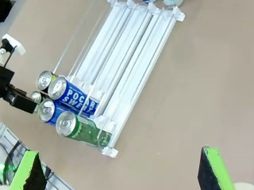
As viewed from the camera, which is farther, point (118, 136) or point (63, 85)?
point (118, 136)

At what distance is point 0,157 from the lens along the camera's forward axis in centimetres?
102.8

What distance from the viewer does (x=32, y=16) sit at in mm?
1028

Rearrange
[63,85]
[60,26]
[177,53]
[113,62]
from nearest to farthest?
1. [63,85]
2. [177,53]
3. [113,62]
4. [60,26]

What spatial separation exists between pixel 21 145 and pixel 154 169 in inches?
24.68

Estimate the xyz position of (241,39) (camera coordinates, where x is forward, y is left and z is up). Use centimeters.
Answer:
(58.1, -24.7, 11.6)

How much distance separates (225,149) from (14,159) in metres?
0.800

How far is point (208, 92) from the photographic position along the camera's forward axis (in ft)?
1.926

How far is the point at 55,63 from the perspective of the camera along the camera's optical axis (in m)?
0.864

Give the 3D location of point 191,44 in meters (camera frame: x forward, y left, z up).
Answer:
(0.642, -0.148, 0.113)

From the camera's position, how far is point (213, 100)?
575 mm

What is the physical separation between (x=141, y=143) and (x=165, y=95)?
119mm

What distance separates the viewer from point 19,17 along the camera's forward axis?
1.078m

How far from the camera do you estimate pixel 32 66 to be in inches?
36.41

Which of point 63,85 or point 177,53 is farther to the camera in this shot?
point 177,53

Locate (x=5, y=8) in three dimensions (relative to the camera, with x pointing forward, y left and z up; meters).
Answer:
(2.912, 1.355, 0.937)

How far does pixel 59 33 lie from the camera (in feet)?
2.949

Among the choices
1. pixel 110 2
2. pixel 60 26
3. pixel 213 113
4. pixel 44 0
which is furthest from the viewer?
pixel 44 0

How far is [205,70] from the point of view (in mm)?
606

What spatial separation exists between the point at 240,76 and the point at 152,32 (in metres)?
0.249

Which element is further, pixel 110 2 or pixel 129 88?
pixel 110 2

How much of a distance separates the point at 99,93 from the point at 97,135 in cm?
14.2

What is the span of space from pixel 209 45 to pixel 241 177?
0.961 feet
